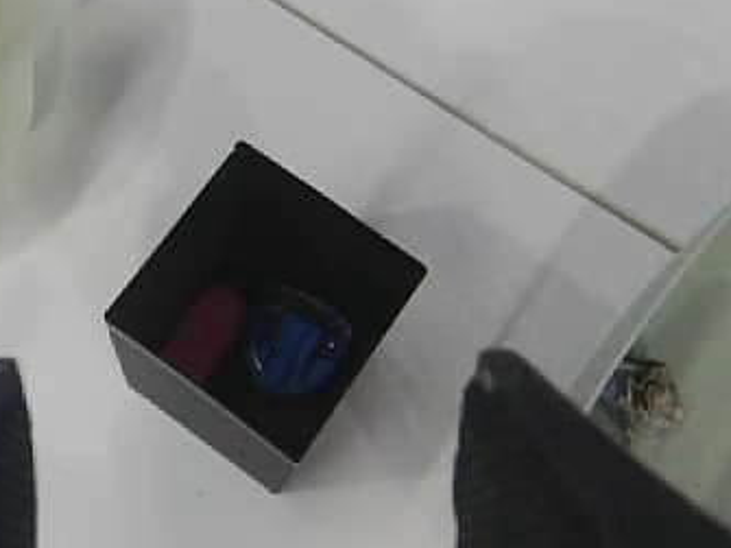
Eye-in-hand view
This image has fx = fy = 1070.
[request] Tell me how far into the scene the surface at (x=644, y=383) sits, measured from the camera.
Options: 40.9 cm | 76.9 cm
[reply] 40.9 cm
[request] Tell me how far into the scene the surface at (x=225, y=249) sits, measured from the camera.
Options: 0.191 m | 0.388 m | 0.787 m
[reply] 0.388 m
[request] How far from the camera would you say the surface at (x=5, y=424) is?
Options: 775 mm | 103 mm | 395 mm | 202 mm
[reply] 103 mm
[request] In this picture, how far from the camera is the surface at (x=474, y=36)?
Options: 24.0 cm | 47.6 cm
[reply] 47.6 cm
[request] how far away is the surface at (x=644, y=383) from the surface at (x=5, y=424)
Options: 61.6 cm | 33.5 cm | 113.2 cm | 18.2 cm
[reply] 33.5 cm
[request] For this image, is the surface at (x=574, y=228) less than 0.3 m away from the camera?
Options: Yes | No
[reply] No
